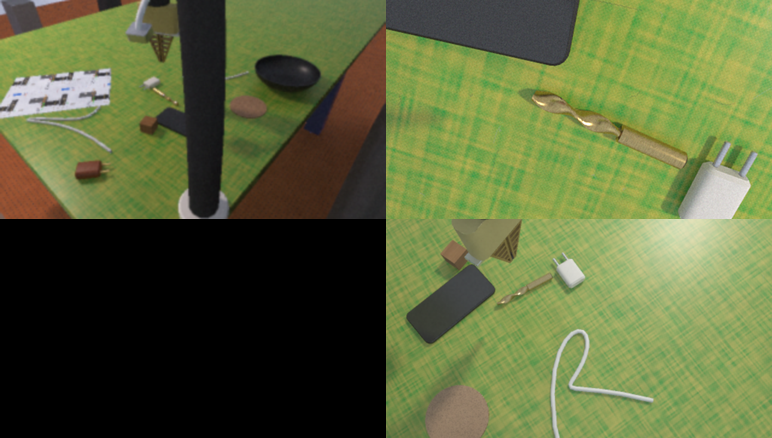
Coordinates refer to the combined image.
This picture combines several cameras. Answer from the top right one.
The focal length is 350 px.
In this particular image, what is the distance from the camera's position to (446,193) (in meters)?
0.257

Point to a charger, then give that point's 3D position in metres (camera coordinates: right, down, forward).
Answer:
(715, 193), at (0.088, 0.054, 0.219)

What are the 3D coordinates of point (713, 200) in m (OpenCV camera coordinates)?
(0.086, 0.059, 0.220)

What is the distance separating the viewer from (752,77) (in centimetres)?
21.0

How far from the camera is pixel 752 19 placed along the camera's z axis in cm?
19.9

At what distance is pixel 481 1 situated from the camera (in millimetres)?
203

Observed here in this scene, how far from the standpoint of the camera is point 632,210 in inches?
9.75

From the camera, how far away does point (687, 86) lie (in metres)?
0.215

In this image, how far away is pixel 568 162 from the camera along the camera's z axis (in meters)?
0.240

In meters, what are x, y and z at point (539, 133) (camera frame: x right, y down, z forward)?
(-0.026, 0.016, 0.235)

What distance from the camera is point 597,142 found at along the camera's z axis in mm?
233
